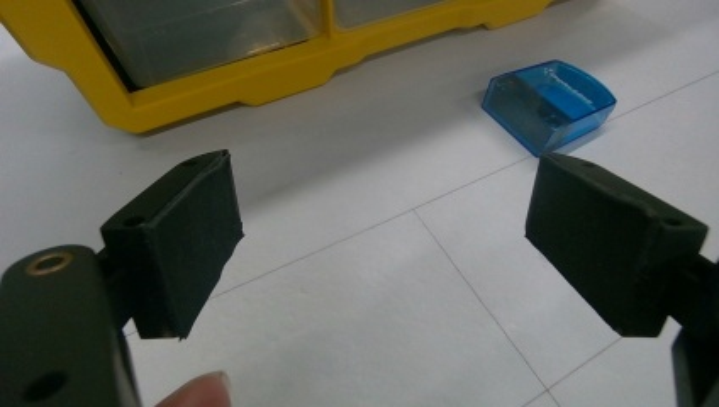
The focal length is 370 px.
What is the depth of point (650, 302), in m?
0.070
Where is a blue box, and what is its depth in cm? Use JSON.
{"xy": [548, 104], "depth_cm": 20.1}
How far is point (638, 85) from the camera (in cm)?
24.5
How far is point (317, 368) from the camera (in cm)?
14.1
